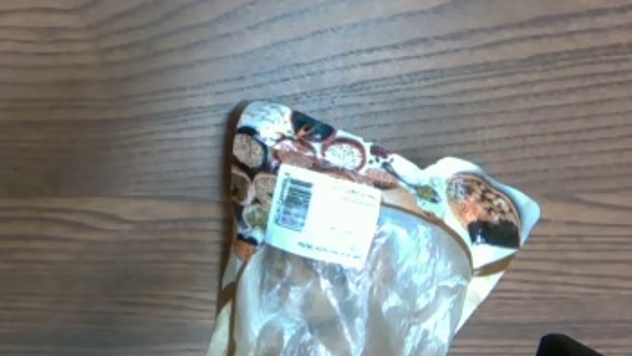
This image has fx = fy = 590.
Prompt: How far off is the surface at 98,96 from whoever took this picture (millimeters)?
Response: 292 mm

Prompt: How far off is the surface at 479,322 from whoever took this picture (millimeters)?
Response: 348 mm

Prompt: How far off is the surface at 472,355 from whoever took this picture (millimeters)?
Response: 348 mm

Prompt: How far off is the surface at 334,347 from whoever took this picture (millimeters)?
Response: 287 mm

